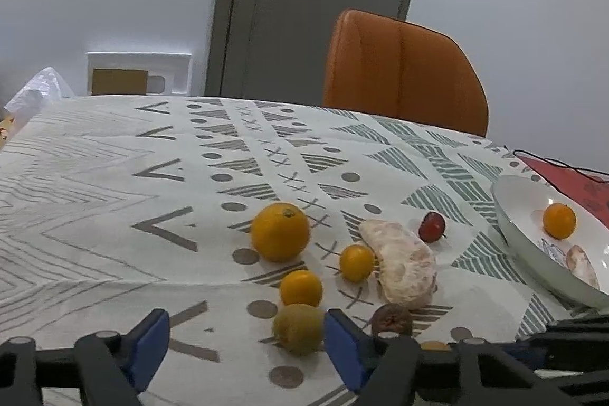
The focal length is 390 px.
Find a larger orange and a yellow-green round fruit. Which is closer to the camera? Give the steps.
Larger orange: pixel (281, 227), depth ~ 24.5 cm
Yellow-green round fruit: pixel (298, 324), depth ~ 19.1 cm
Compare the depths: 19.1 < 24.5
Closer: yellow-green round fruit
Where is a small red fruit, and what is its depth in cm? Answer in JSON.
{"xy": [433, 225], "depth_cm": 29.6}
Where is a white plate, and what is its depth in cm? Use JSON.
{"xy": [521, 201], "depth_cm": 36.2}
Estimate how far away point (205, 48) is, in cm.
156.3
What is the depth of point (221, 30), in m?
1.52
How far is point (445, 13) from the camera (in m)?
1.31
